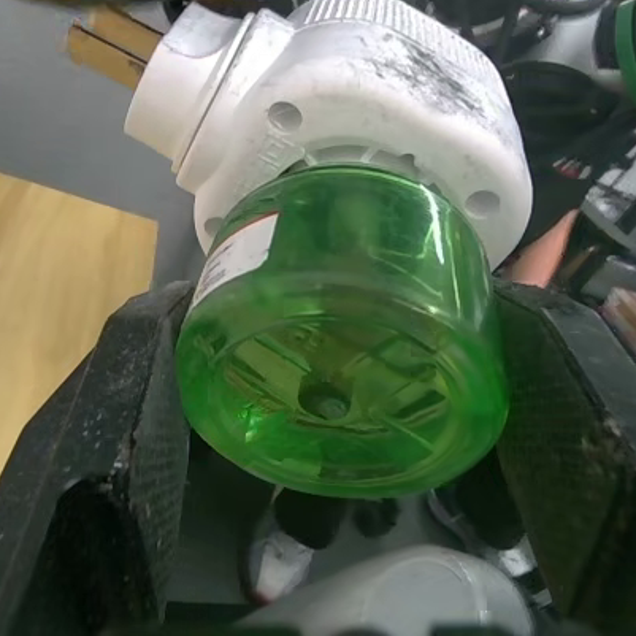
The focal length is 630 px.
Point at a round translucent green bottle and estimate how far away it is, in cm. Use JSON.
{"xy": [338, 357], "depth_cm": 7.8}
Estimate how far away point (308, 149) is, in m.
0.100
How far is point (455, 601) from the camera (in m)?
0.325
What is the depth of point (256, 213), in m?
0.086
